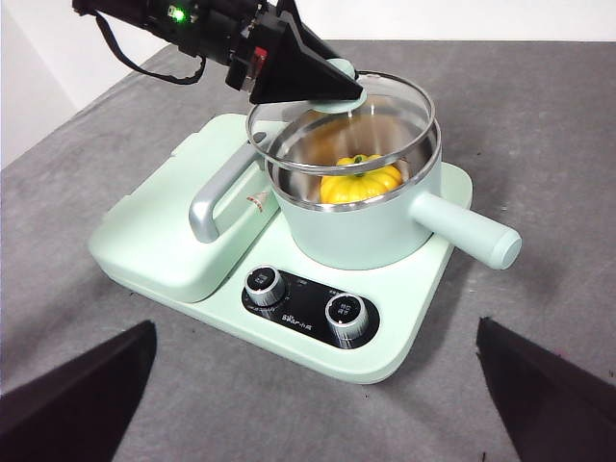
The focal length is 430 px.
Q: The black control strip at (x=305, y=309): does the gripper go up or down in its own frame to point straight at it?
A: It's down in the gripper's frame.
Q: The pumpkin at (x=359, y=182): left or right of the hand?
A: Right, as far as I can tell.
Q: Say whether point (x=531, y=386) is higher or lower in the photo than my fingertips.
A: In the photo, point (x=531, y=386) appears lower than the fingertips.
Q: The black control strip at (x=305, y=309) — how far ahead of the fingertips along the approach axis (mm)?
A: About 223 mm.
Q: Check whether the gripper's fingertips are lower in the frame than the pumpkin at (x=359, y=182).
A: Yes.
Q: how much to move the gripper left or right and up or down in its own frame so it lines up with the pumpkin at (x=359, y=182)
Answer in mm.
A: Move 40 mm to the right and 31 mm down.
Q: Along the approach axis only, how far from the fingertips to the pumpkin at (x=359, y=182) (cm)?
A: 28.2 cm.
